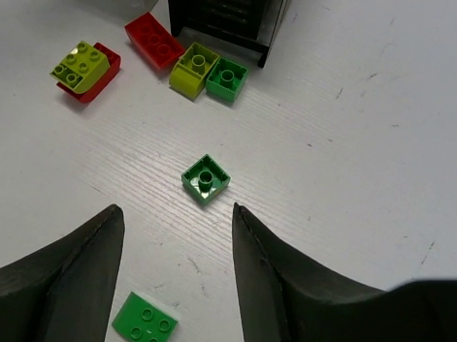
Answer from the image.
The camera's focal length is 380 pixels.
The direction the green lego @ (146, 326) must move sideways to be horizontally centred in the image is right.
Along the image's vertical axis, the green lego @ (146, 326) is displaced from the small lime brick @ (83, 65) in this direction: down.
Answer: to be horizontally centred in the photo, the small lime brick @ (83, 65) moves right.
